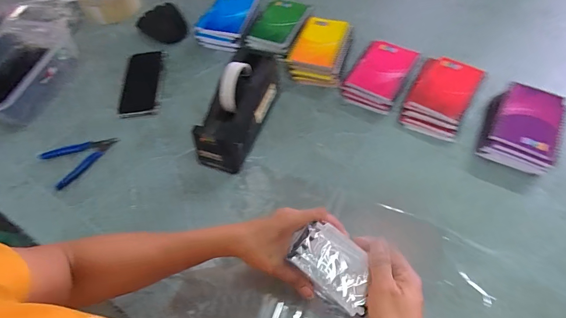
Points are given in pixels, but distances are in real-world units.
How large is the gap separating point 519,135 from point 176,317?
0.569m

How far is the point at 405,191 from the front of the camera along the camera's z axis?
0.523m

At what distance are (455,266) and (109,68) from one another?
79.6 centimetres

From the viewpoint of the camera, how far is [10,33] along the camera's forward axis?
850 millimetres

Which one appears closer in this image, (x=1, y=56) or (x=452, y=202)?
(x=452, y=202)

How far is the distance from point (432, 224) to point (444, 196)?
5.3cm

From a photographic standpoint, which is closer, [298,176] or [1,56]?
[298,176]

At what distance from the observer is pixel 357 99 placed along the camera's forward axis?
2.024 feet

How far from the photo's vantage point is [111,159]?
0.615 metres

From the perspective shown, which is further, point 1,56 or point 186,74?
point 1,56

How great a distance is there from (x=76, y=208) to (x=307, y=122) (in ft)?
1.403

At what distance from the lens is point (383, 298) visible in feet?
0.986

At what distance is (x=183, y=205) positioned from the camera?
0.563 meters

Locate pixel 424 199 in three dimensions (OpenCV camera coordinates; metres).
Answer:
(0.215, 0.062, 0.511)

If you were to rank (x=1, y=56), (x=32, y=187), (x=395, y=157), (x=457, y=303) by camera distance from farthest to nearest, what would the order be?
(x=1, y=56)
(x=32, y=187)
(x=395, y=157)
(x=457, y=303)

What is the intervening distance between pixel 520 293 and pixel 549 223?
0.122 metres

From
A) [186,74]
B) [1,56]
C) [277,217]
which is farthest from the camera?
[1,56]

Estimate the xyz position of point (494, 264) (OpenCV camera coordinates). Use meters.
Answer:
(0.291, 0.145, 0.464)

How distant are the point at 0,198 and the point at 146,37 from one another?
46.4 centimetres

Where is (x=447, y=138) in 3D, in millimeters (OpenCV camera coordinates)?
(276, -34, 564)

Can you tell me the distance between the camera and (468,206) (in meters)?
0.505

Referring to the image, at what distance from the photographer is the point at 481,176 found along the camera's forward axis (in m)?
0.531

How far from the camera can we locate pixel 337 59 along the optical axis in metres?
0.642
